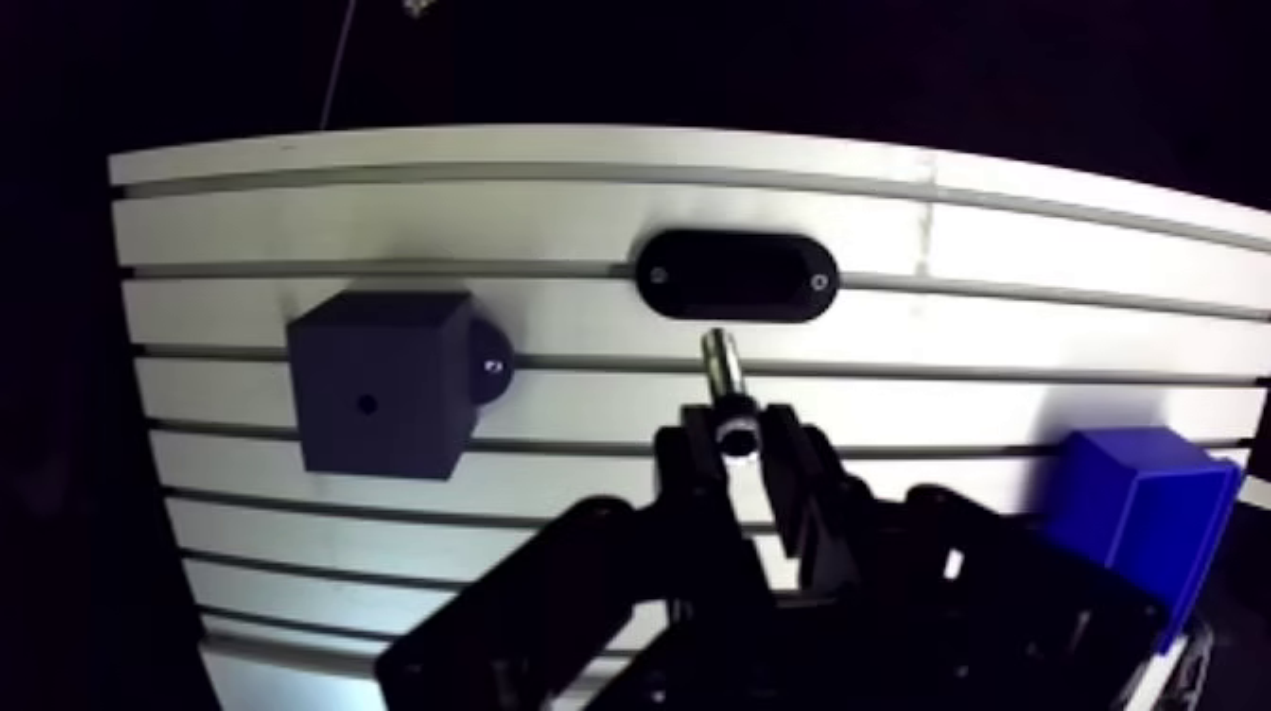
will need to grip the black oval holder, how wide is it
=> 2 inches.
I need the length of the black oval holder.
=> 4 inches.
Which lies at a shorter distance from the camera: the blue bin or the dark block?
=> The dark block.
